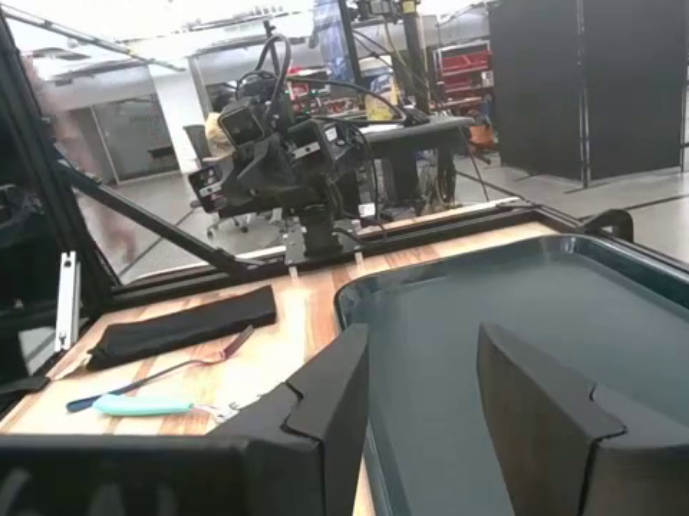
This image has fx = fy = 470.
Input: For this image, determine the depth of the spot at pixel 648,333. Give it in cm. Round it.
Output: About 40 centimeters.
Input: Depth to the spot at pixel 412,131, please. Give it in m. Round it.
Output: It's 1.41 meters away.
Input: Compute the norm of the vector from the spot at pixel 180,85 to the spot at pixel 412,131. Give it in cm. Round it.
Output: Best guess: 341 centimeters.
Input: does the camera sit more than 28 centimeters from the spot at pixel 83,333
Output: yes
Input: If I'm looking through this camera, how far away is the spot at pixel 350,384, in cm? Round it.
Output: Approximately 8 centimeters.
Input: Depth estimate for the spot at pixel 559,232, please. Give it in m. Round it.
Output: Close to 0.68 meters.
